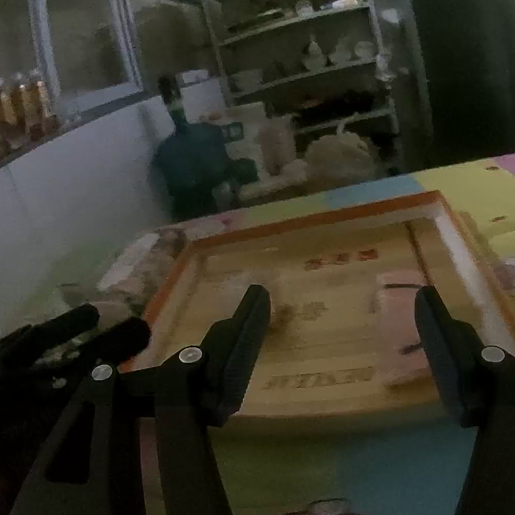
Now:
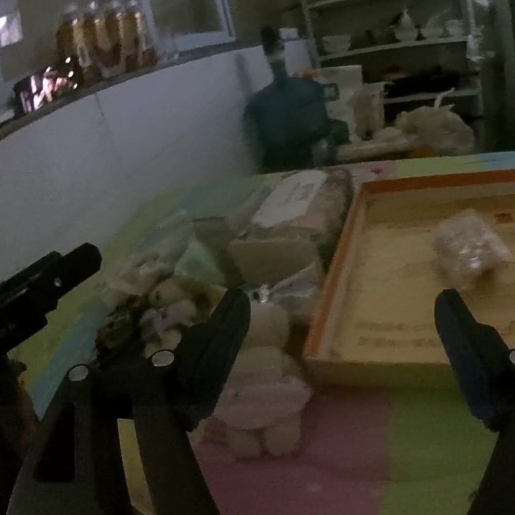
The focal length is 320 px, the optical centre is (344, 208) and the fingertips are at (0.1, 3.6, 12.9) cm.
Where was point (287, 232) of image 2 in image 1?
[111, 295]
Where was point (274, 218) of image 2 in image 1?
[108, 282]
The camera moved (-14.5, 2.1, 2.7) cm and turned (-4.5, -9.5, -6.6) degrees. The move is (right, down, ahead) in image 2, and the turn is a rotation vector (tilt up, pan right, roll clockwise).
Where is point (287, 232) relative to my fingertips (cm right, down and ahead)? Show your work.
Same point in image 1: (111, 295)
Lens distortion: too large to triangulate
Depth by eye ~ 25.7 cm
Right of the camera = (x - centre x) * depth / focal length = (287 - 344) * 25.7 / 320 = -4.6 cm
Down from the camera = (y - centre y) * depth / focal length = (232 - 208) * 25.7 / 320 = 1.9 cm
Offset = (right, down, depth) - fingertips = (-4.6, 1.9, 25.7) - (0.1, 3.6, 12.9) = (-4.7, -1.7, 12.8) cm
Is that point where the fingertips would close? no
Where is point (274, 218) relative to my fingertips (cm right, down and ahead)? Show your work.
Same point in image 1: (108, 282)
Lens distortion: too large to triangulate
Depth by eye ~ 27.9 cm
Right of the camera = (x - centre x) * depth / focal length = (274 - 344) * 27.9 / 320 = -6.1 cm
Down from the camera = (y - centre y) * depth / focal length = (218 - 208) * 27.9 / 320 = 0.9 cm
Offset = (right, down, depth) - fingertips = (-6.1, 0.9, 27.9) - (0.1, 3.6, 12.9) = (-6.2, -2.7, 15.0) cm
Is that point where the fingertips would close? no
